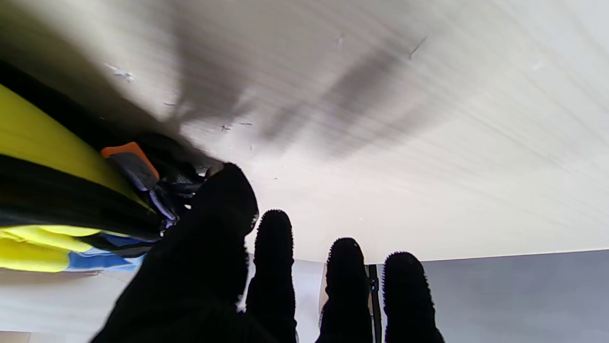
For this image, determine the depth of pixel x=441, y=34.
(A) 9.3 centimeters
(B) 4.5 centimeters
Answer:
(A) 9.3 centimeters
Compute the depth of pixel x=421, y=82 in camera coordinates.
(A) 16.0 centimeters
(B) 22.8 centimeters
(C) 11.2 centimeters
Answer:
(C) 11.2 centimeters
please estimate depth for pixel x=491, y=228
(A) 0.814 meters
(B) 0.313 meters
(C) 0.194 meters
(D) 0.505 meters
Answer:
(B) 0.313 meters
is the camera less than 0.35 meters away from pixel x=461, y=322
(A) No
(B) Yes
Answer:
(A) No
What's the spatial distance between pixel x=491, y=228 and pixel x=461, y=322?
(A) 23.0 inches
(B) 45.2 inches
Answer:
(A) 23.0 inches
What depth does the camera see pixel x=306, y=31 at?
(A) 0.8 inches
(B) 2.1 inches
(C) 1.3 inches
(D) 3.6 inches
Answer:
(D) 3.6 inches
